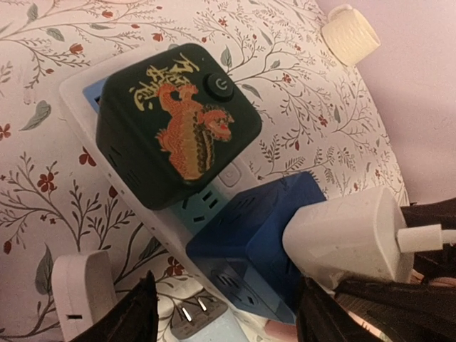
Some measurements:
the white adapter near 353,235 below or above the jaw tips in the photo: Above.
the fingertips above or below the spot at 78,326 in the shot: Above.
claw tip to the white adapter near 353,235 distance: 57 millimeters.
